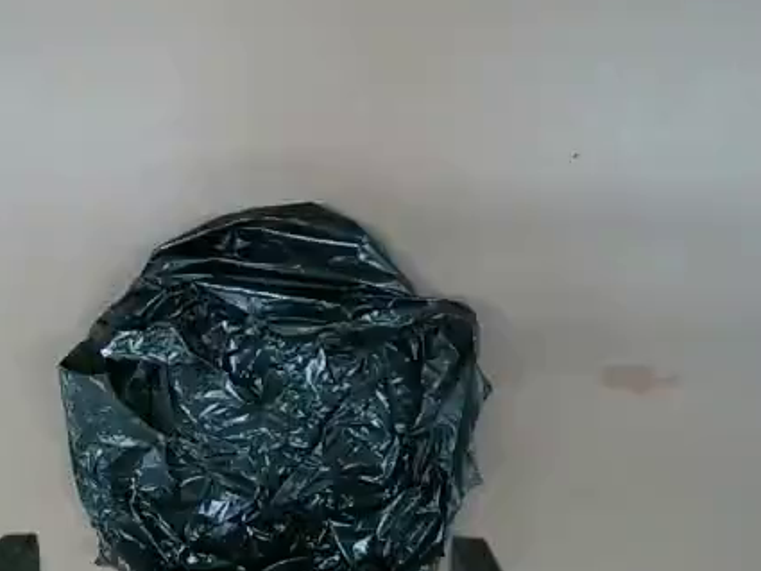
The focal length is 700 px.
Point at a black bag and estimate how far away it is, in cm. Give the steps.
Location: (273, 407)
Edge pixels: (115, 305), (439, 557)
Span in the image = √((439 - 115)² + (557 - 305)²) = 410 px
True span ≈ 32.7 cm
Distance = focal length · true span / span in the image = 700 · 32.7 / 410 = 55.8 cm
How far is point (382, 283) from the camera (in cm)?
52.3
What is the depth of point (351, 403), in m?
0.57
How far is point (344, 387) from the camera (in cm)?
56.4
